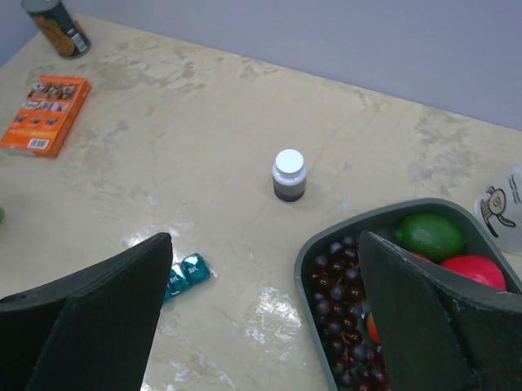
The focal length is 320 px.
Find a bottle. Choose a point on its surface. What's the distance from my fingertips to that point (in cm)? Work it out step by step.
Where the fingertips would meet: at (264, 239), depth ~ 14.9 cm
Bottle: at (289, 170), depth ~ 43.5 cm
Ahead = object depth - fingertip depth = 43.5 - 14.9 = 28.6 cm
Right of the fingertips ~ 3.1 cm
Down from the fingertips ~ -5.8 cm
Total distance = sqrt(ahead**2 + right**2 + down**2) = sqrt(28.6**2 + 3.1**2 + (-5.8)**2) = 29.3 cm
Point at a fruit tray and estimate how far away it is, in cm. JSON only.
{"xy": [381, 221], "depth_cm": 44.5}
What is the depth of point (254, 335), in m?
0.429
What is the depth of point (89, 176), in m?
0.553
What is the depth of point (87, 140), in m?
0.587
